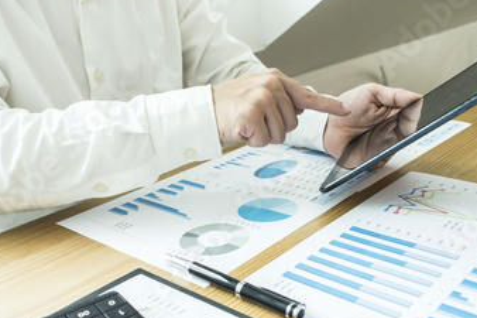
[request] the black pen at pixel (243, 289) vs the black tablet at pixel (428, 113), which is further away
[reply] The black tablet.
[request] For this image, determine the depth of the paper document at pixel (230, 204).
[reply] 23.2 inches.
[request] Check whether the distance from the camera to the spot at (153, 159) is below 50 inches. Answer yes or no.
[reply] Yes.
[request] Kindly provide the distance between the shirt cuff at pixel (182, 126) and the spot at (40, 7).
[reply] 9.6 inches.
[request] Does the camera see the spot at (40, 7) at a greater distance than the shirt cuff at pixel (182, 126)? Answer yes or no.
[reply] Yes.
